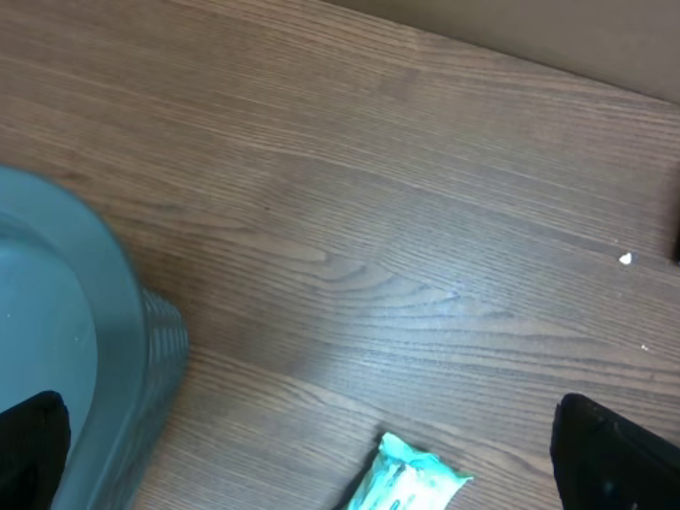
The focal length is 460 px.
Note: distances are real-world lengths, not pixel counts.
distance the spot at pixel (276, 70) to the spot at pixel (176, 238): 20 centimeters
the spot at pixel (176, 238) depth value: 44 centimeters
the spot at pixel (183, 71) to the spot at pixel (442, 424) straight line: 43 centimeters
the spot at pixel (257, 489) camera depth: 42 centimeters
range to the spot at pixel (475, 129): 48 centimeters
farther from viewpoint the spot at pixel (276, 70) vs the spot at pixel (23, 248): the spot at pixel (276, 70)
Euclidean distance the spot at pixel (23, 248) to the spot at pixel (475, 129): 46 centimeters
